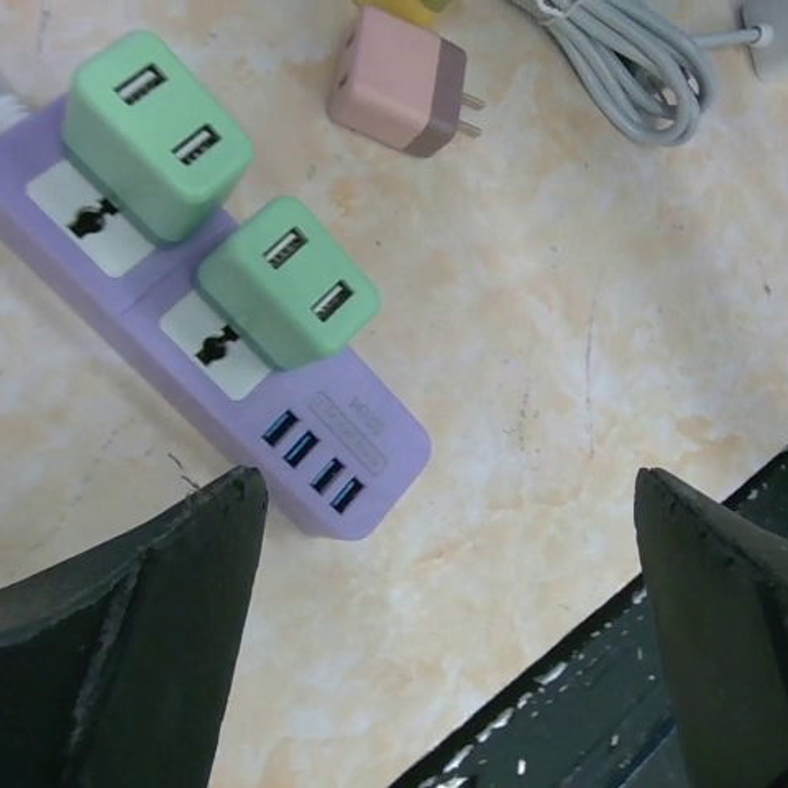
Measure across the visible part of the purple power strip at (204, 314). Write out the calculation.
Physical size ≈ 15.6 cm
Edge pixels: (12, 129), (396, 499)
Apparent size = sqrt((396 - 12)^2 + (499 - 129)^2) = 533 px
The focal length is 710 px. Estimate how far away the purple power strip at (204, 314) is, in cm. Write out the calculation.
Distance from the camera = focal length * physical size / apparent size = 710 * 15.6 / 533 = 20.8 cm
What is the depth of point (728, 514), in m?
0.115
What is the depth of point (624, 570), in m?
0.332
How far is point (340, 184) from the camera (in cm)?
27.5
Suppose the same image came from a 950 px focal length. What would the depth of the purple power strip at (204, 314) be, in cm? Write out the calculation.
Distance from the camera = focal length * physical size / apparent size = 950 * 15.6 / 533 = 27.8 cm
